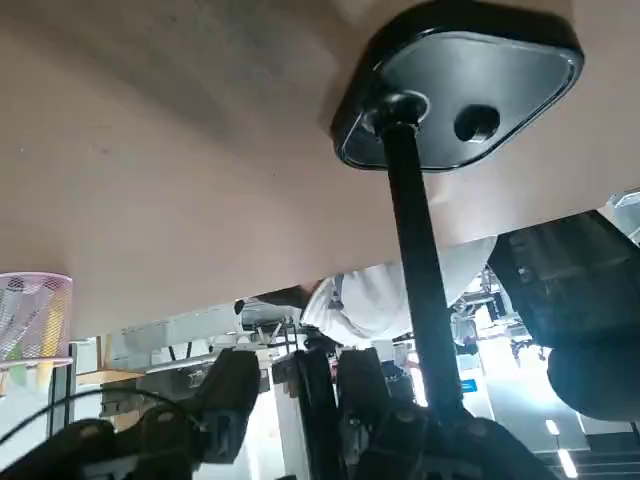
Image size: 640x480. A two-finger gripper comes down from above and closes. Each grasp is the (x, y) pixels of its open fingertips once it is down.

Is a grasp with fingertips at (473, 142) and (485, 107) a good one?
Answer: Yes

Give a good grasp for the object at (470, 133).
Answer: [[473, 97], [482, 150]]

